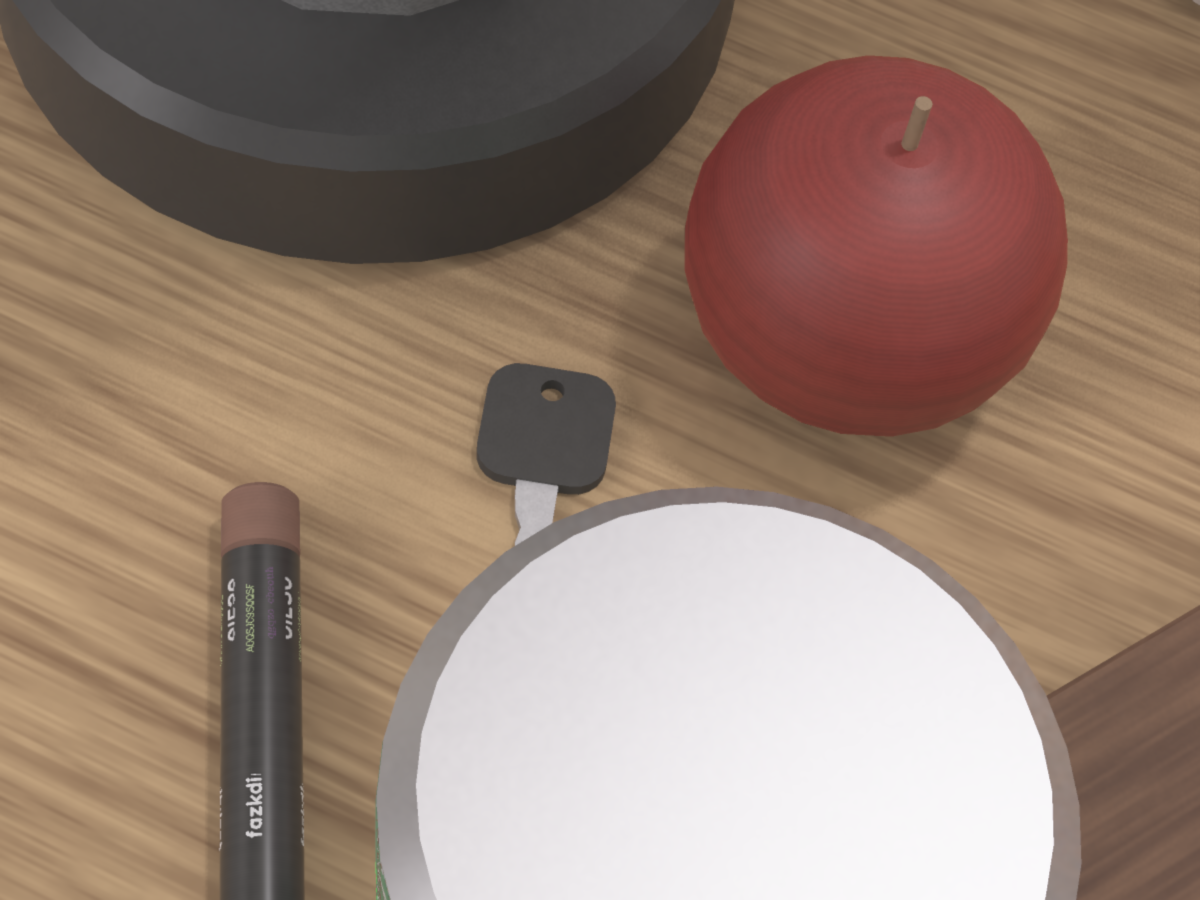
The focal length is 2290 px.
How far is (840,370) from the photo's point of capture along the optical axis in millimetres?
347

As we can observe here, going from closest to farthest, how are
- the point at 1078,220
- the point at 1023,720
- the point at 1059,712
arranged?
the point at 1023,720, the point at 1059,712, the point at 1078,220

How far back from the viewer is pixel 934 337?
34.2 centimetres

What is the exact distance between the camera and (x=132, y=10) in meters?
0.369

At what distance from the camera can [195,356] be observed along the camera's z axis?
1.246 feet

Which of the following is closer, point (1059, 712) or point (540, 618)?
point (540, 618)

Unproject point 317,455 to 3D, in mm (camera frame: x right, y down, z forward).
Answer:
(-46, 1, 373)

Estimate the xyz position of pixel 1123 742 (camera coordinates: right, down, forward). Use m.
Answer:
(0.076, 0.043, 0.333)

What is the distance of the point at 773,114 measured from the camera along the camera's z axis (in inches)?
13.87

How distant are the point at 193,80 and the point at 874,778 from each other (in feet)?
0.599

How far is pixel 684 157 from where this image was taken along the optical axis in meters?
0.407

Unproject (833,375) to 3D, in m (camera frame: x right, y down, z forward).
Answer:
(0.036, -0.011, 0.348)

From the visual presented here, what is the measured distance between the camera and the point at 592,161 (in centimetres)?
38.3

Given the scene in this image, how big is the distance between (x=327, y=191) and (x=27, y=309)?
5.6 centimetres

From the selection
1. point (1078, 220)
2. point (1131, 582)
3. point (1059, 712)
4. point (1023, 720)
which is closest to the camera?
point (1023, 720)

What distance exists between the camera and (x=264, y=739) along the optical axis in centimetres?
33.6

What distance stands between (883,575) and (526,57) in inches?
5.97

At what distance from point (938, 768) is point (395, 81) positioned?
6.79 inches

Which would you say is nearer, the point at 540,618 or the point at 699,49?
the point at 540,618

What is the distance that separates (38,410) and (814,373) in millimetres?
127

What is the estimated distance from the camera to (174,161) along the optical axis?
37.2 centimetres

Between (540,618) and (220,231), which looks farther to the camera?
(220,231)

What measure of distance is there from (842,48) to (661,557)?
0.199 m
